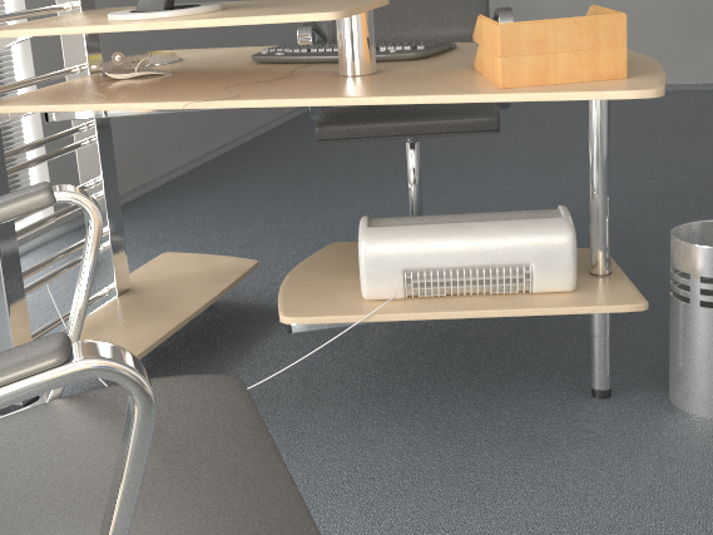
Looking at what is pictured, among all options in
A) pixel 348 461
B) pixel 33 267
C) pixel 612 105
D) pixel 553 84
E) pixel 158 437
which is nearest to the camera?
pixel 158 437

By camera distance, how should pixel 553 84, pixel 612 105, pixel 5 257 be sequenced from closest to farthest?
pixel 553 84 < pixel 5 257 < pixel 612 105

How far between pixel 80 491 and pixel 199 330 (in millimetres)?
2000

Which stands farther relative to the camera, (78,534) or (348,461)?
(348,461)

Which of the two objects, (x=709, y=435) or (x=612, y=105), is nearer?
(x=709, y=435)

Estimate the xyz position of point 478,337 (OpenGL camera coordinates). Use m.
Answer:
(0.31, -0.18, -2.87)

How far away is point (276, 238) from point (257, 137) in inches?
79.8

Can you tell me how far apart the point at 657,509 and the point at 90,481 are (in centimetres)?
126

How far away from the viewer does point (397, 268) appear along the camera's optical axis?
228 centimetres

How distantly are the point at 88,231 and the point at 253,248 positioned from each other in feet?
8.30

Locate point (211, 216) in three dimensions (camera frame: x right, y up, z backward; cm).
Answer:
(-56, 20, -426)

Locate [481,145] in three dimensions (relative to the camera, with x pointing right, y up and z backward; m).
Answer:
(0.58, 0.56, -5.18)

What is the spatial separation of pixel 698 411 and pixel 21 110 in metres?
1.54

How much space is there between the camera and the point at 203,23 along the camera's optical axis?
2.10m

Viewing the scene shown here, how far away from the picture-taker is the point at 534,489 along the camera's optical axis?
83.3 inches

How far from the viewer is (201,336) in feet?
9.82

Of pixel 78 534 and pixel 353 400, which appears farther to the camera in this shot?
pixel 353 400

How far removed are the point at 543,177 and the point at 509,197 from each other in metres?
0.34

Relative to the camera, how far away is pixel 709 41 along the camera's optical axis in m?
6.17

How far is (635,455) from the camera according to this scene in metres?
2.22

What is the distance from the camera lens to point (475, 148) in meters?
5.14

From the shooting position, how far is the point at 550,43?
78.8 inches

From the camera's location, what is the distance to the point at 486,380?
261 cm
